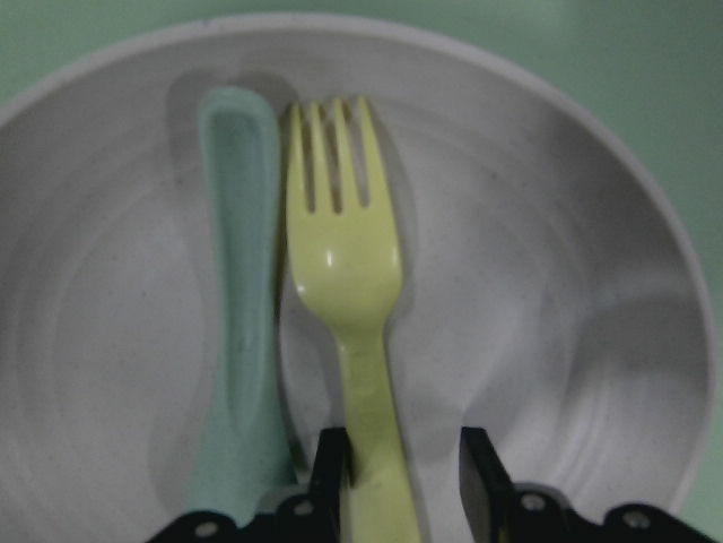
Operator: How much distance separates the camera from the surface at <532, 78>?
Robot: 10.4 cm
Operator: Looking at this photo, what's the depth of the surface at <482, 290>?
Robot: 14.1 cm
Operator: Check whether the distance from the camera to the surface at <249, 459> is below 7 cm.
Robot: no
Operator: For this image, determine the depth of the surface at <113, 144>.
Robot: 11.3 cm
